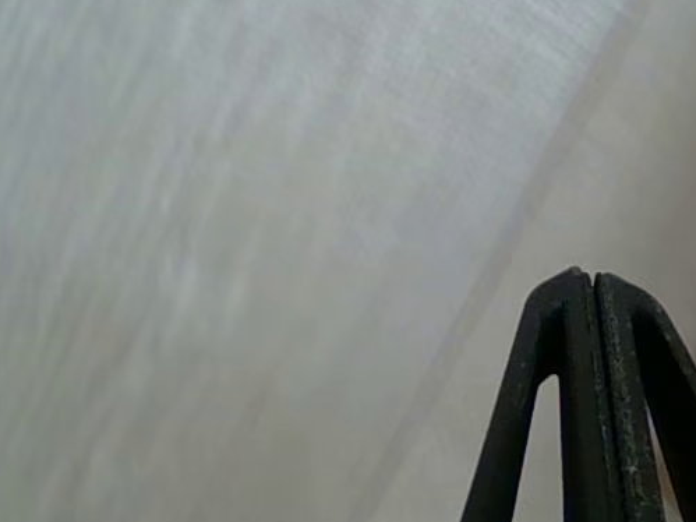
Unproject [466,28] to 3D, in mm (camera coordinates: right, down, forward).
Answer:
(31, -60, 240)

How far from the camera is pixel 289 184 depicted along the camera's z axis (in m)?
0.26

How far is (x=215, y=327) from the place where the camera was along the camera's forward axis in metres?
0.28

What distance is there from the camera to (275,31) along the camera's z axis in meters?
0.24

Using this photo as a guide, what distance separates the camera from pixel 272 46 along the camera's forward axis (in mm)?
243

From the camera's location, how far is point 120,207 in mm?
259

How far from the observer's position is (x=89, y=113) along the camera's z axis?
0.814 feet

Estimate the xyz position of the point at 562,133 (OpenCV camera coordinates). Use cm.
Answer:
(6.0, -3.6, 25.3)

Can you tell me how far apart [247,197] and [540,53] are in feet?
0.29

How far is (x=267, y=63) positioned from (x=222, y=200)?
0.04 meters

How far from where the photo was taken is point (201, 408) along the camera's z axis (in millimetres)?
289

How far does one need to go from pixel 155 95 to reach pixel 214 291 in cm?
5.7

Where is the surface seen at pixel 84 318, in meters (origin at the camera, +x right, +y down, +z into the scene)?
(-0.072, 0.017, 0.270)

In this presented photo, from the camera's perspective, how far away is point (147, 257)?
0.872 ft

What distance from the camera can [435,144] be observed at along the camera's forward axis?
0.25 metres

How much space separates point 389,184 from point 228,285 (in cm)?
5.6
